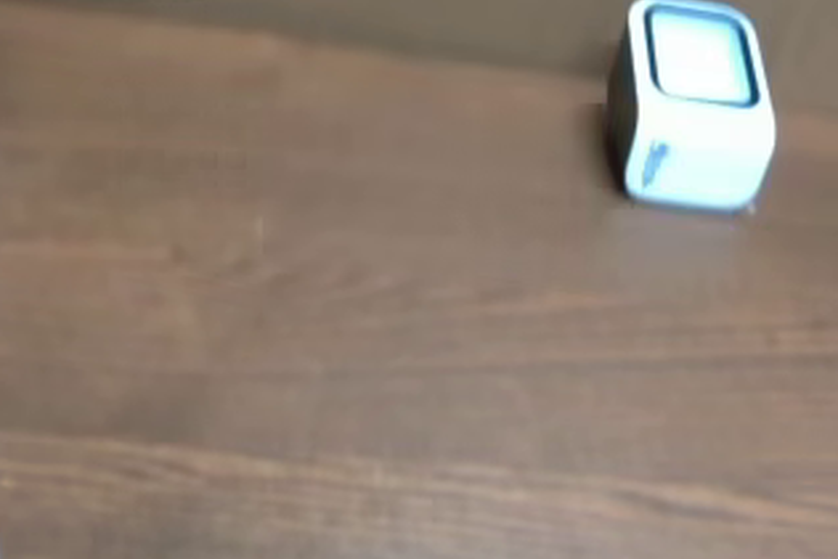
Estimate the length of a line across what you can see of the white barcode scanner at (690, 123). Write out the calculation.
Physical span: about 13.8 cm
Endpoints: (690, 1), (690, 205)
Apparent span = 205 - 1 = 204 px
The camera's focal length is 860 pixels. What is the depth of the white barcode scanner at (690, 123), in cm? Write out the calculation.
Distance from the camera = focal length * physical span / apparent span = 860 * 13.8 / 204 = 58.2 cm
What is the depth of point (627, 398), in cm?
41.7
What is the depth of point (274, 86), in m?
0.586
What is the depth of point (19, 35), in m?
0.584
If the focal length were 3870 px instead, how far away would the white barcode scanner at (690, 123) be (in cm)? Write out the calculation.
Distance from the camera = focal length * physical span / apparent span = 3870 * 13.8 / 204 = 261.8 cm
